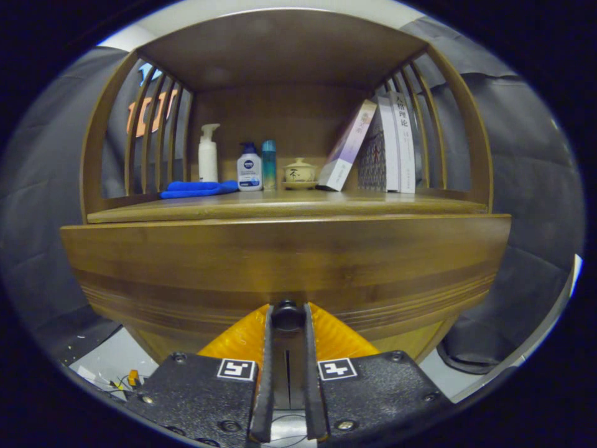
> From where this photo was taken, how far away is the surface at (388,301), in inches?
6.1 inches.
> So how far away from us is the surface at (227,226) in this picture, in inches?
5.2 inches.
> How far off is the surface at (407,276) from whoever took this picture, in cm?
14.9 centimetres.
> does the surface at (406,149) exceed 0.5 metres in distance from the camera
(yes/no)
No.
